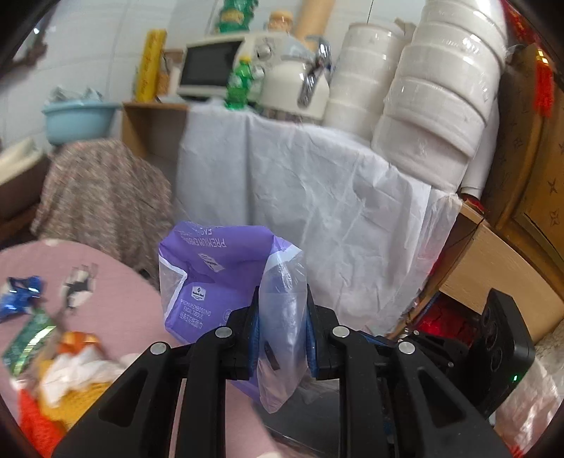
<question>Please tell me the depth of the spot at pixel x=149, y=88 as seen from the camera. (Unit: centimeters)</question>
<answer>64.9 centimeters</answer>
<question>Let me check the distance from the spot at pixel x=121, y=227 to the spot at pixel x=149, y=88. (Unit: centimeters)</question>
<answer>62.1 centimeters</answer>
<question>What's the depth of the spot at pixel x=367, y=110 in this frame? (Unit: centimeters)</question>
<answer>43.4 centimeters</answer>
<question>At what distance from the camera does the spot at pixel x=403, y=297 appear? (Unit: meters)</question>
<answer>0.414 meters</answer>
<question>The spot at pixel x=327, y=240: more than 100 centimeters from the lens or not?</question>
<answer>no</answer>
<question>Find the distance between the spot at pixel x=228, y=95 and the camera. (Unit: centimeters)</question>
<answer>47.2 centimeters</answer>
